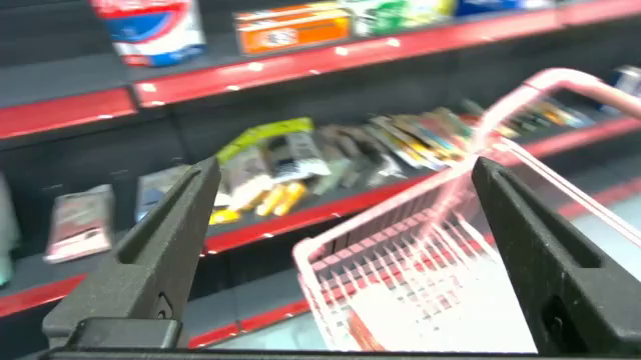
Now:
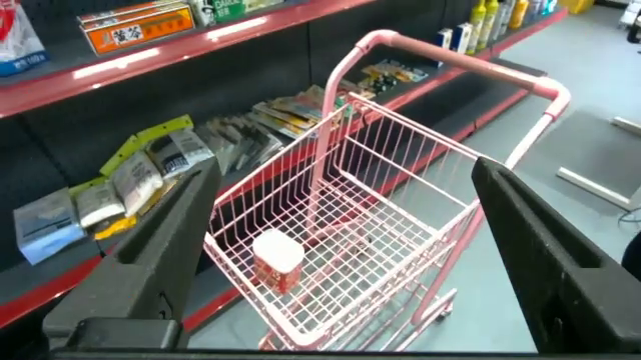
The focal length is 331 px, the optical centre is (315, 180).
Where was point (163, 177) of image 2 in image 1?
[273, 180]
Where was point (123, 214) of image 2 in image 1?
[227, 207]
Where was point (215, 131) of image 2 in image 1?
[331, 140]
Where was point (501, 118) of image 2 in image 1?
out of view
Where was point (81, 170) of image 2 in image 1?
[201, 151]
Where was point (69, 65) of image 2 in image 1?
[217, 63]
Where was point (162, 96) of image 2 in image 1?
[289, 94]
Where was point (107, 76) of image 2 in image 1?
[250, 78]
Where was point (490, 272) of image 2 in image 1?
out of view
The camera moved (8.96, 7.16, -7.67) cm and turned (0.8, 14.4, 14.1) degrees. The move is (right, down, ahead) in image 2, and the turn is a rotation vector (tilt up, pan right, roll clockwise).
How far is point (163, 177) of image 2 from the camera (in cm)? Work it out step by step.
In image 1: (273, 180)
Lens distortion: small
With the camera's turn undone = (273, 180) rotated by (-0.8, -14.4, -14.1) degrees = (187, 206)
Parallax in y = 206 - 177 = 29 px
Pixels from centre = 206 - 180 = 26 px
Depth = (focal length · move down - pixels from centre · move ahead) / parallax = (331 · 7.16 - 26 · (-7.67)) / 29 = (2369.96 - (-199.42)) / 29 = 2569.38 / 29 = 88.6 cm
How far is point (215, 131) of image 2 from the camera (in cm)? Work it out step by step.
In image 1: (331, 140)
Lens distortion: small
With the camera's turn undone = (331, 140) rotated by (-0.8, -14.4, -14.1) degrees = (238, 151)
Parallax in x = 238 - 215 = 23 px
Pixels from centre = 238 - 315 = -77 px
Depth = (focal length · move right - pixels from centre · move ahead) / parallax = (331 · 8.96 - (-77) · (-7.67)) / 23 = (2965.76 - 590.59) / 23 = 2375.17 / 23 = 103.3 cm
